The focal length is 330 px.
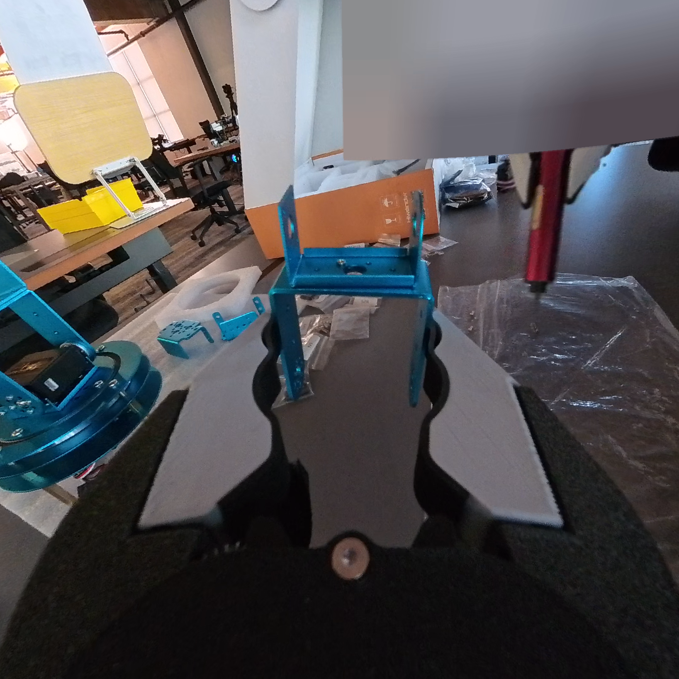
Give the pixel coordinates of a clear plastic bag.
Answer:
(603, 357)

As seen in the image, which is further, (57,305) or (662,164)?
(57,305)

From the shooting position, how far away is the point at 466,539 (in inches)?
2.62

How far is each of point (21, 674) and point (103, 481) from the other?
2.9 centimetres

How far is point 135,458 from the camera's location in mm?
73

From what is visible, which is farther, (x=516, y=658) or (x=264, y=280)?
(x=264, y=280)

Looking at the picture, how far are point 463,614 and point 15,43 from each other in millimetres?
1335

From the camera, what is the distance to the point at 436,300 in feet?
1.158

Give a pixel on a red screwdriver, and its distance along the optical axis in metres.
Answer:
(544,228), 0.225 metres

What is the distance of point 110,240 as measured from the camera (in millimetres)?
1043

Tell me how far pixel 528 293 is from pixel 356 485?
0.802ft

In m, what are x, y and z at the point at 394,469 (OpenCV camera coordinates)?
(0.037, 0.086, 0.218)

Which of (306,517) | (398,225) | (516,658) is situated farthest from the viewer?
(398,225)

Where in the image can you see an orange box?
(345,219)

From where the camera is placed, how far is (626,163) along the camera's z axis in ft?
1.620

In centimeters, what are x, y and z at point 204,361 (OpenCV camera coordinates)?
(-14.8, 2.4, 37.6)

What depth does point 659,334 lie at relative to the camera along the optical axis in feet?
0.784

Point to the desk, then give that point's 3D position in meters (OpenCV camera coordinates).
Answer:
(488, 255), at (0.180, -0.101, 0.393)

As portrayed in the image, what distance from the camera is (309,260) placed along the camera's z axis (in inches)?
5.04

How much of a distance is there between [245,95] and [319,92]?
12.72 inches

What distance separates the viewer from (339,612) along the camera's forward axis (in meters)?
0.046

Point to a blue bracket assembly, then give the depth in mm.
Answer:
[354, 282], 114 mm
